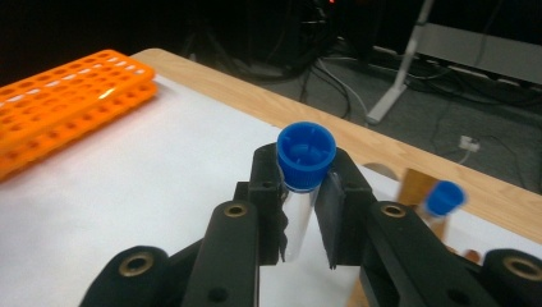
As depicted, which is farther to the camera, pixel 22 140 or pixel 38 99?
pixel 38 99

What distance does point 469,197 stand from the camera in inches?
12.96

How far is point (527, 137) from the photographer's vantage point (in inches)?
53.03

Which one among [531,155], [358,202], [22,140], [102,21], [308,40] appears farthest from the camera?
[308,40]

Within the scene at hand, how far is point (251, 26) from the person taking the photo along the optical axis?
147.7 centimetres

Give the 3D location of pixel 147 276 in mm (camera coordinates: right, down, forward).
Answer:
(-23, 23, 52)

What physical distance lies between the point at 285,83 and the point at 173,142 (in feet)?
4.647

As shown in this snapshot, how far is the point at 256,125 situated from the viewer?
0.391 metres

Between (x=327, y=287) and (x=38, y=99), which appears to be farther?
(x=38, y=99)

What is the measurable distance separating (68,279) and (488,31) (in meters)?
1.902

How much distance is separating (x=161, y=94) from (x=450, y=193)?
1.378 ft

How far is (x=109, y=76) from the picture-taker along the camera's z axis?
39.4 cm

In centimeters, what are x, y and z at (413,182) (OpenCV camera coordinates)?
(10.8, 2.2, 20.9)

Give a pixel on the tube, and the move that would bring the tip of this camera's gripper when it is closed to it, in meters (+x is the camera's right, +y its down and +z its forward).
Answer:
[301,205], offset (0.002, 0.011, -0.017)

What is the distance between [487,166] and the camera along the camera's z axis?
1.207m

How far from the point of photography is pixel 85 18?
1026 millimetres

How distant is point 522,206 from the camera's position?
320mm

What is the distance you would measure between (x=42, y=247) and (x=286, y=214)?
0.924 feet
